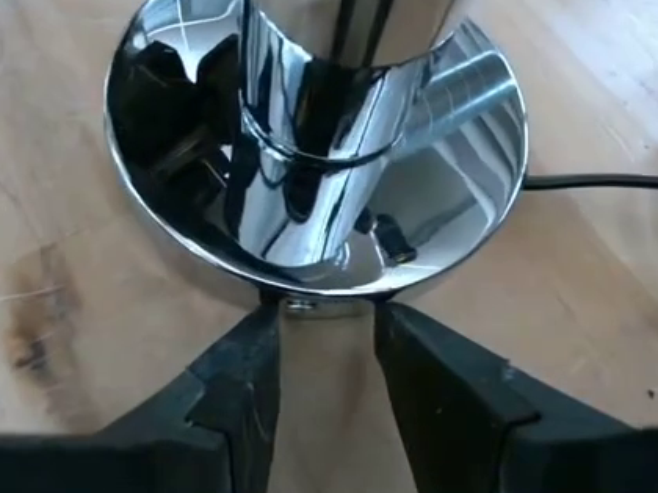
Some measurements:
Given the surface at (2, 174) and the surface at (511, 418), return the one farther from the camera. the surface at (2, 174)
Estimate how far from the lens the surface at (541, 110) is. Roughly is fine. 15 cm
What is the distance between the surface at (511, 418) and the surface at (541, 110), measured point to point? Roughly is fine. 11 cm
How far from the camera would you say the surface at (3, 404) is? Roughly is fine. 9 cm
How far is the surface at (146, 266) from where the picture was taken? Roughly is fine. 11 cm
